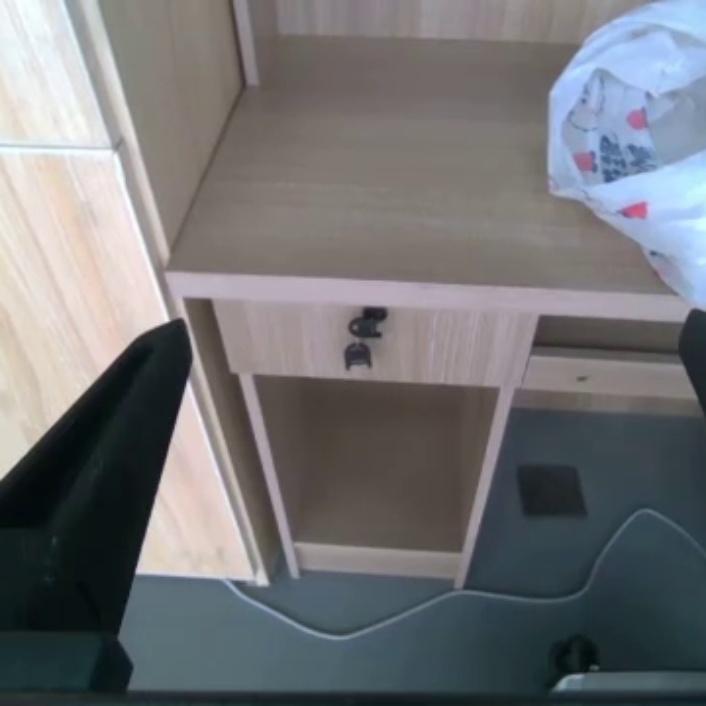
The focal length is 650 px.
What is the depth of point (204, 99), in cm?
57.3
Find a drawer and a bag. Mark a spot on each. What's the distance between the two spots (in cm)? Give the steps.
Drawer: pixel (287, 340), depth ≈ 56.7 cm
Bag: pixel (679, 130), depth ≈ 63.1 cm
Gap in the image plane ≈ 43.2 cm
Depth gap = 63.1 - 56.7 = 6.4 cm
Total distance = √(gap in the image plane² + depth gap²) = √(43.2² + 6.4²) = 43.7 cm
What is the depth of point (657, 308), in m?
0.50
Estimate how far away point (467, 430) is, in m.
0.89
